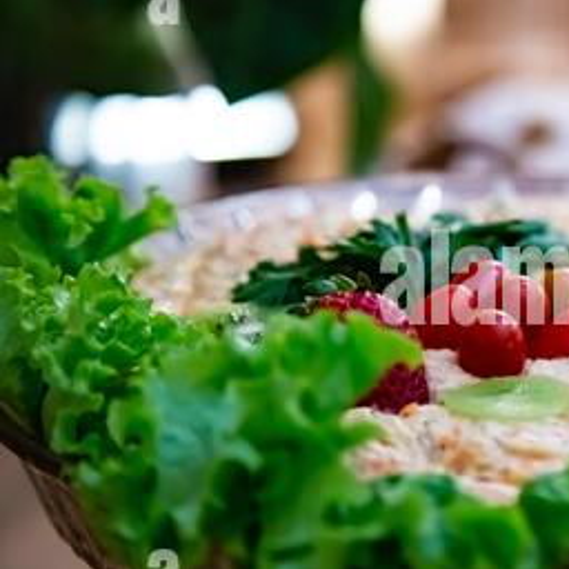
Estimate how far from the lens the green herb garnish at (372, 250) is. Answer in centimeters.
70.6 centimeters
Find the depth of the green lettuce leaf at (305, 487). Answer in centimeters.
55.5 centimeters
Need depth of pixel (241, 383) from the camera. Answer in centimeters.
56.4 centimeters
Is the camera more than 96 centimeters away from the cucumber slice at (512, 398)? True or false?
false
In this picture, how far from the camera is pixel (478, 336), in centimeters?
64.7 centimeters
Can you measure the green herb garnish at (372, 250) to the green lettuce leaf at (305, 487), in centimeters?
16.4 centimeters
